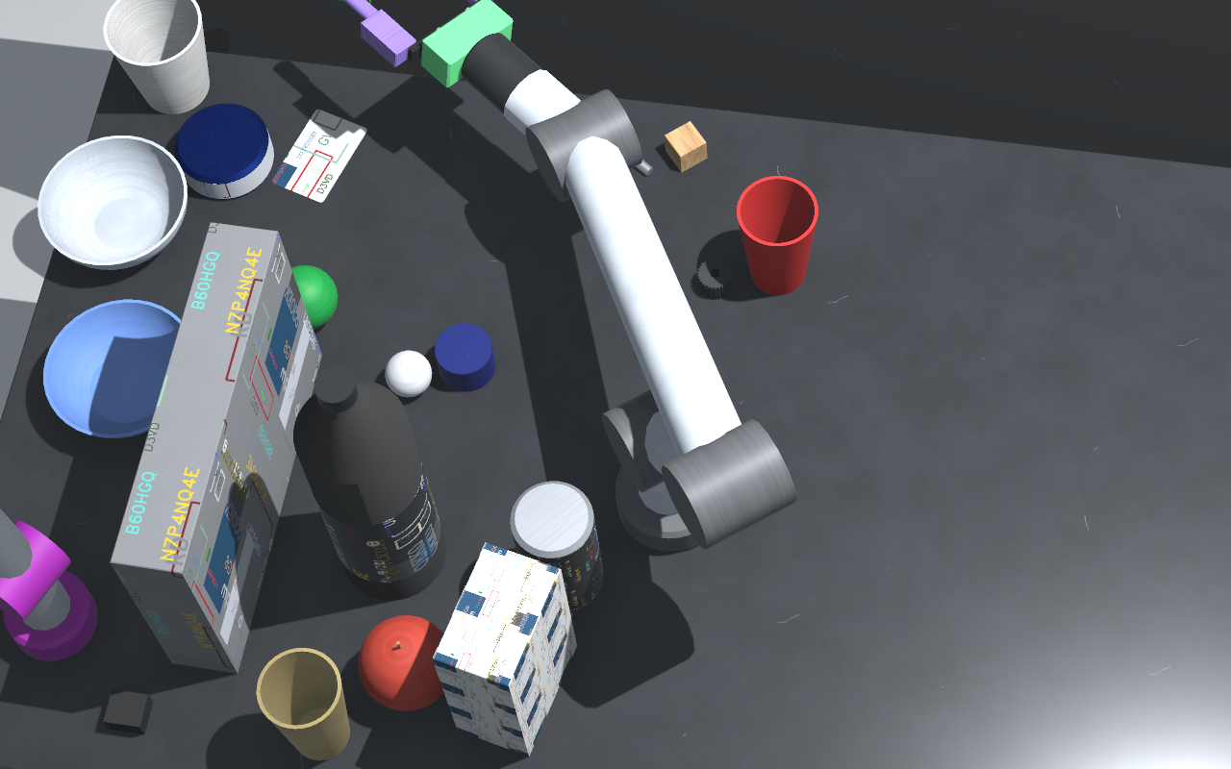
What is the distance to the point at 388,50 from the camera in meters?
2.165

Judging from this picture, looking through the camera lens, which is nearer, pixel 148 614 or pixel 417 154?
pixel 148 614

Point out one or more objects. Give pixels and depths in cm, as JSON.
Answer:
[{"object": "block", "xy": [128, 711], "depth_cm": 206.0}, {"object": "can", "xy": [560, 536], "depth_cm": 199.2}]

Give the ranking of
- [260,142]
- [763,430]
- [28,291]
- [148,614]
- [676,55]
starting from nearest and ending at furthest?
1. [763,430]
2. [148,614]
3. [260,142]
4. [676,55]
5. [28,291]

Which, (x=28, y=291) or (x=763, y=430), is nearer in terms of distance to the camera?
(x=763, y=430)

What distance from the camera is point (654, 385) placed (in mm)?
1931

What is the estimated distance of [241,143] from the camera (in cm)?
227.8

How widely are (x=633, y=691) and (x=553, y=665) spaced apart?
0.080m

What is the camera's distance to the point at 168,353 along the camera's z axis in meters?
2.215

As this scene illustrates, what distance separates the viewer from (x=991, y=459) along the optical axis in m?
2.133

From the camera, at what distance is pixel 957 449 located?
213.9cm

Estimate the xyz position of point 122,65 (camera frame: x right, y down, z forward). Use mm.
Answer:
(-439, -284, 2271)

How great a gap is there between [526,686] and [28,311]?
133.3cm

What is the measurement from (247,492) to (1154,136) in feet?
3.173

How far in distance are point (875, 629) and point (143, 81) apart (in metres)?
0.814

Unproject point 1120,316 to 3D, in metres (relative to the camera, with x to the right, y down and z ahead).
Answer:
(0.433, -0.058, 2.185)

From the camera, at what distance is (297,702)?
2.043 m

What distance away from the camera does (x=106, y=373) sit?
2.217 meters
